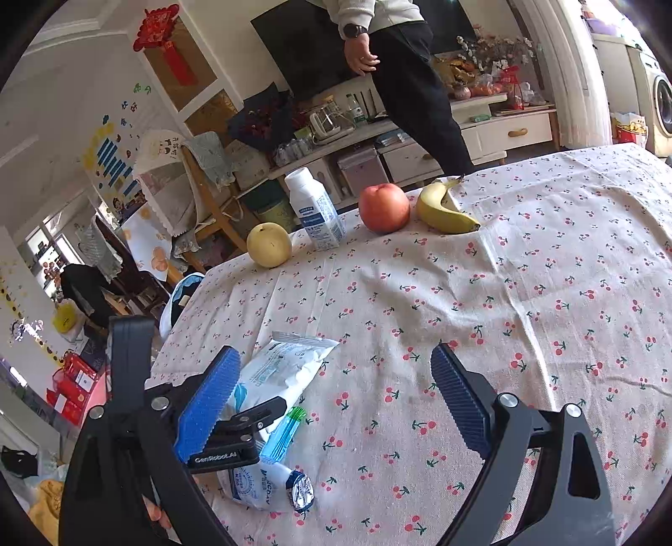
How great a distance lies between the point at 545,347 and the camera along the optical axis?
157 millimetres

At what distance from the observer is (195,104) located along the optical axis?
1298mm

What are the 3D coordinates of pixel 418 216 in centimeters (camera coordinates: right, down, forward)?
(12.0, -9.2, 36.6)

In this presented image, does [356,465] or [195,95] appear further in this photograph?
[195,95]

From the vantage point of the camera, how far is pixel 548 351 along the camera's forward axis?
153 millimetres

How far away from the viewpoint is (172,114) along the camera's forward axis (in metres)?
1.332

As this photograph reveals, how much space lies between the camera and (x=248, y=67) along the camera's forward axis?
1.154m

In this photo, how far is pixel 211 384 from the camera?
0.275 feet

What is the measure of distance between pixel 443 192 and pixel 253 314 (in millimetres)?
354

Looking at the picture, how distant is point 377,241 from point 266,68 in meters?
1.556

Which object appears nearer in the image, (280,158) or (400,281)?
(400,281)

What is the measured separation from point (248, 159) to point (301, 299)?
4.738 ft

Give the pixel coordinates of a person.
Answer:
(403,80)

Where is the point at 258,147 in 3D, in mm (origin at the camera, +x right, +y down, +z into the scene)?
(-472, -772, 1343)

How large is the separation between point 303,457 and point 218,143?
1704 millimetres

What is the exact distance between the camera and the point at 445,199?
36.6cm

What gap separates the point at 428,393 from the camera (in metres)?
0.186

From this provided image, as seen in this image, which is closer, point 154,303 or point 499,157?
point 499,157
